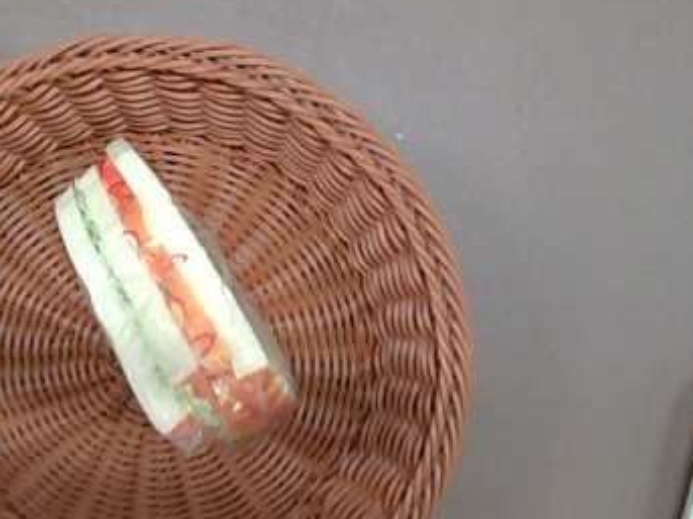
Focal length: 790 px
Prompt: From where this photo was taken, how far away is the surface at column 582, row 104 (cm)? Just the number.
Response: 42.0

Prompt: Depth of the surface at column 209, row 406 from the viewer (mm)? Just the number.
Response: 274

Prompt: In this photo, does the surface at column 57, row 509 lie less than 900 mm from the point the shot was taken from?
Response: Yes.

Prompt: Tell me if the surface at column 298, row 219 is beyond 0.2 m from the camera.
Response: Yes.

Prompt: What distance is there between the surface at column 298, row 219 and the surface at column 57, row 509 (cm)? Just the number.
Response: 19.1

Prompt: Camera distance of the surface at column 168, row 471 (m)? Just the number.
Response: 0.382

